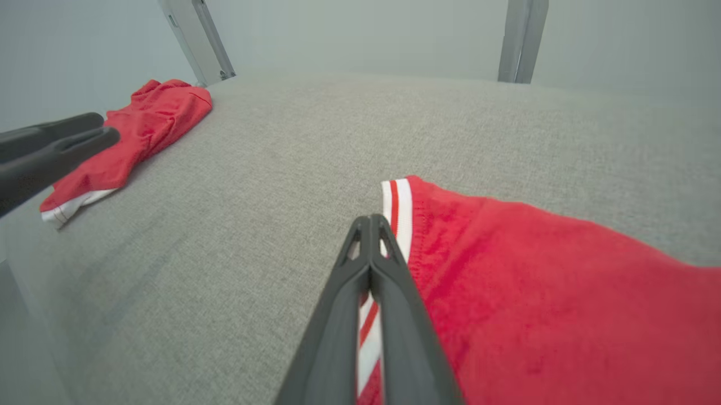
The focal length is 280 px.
Operator: What's the camera depth reading for the surface at (x=85, y=49) (centimeters)?
Robot: approx. 71.2 centimeters
Operator: What depth would a depth sensor at the camera report for the surface at (x=645, y=225) (centimeters)?
Robot: approx. 15.1 centimeters
Operator: Depth-wise, the surface at (x=311, y=134) or the surface at (x=431, y=87): which comes first?
Robot: the surface at (x=311, y=134)
Operator: The surface at (x=553, y=160) to the surface at (x=274, y=315), how far (centimeters)?
Robot: approx. 21.8 centimeters
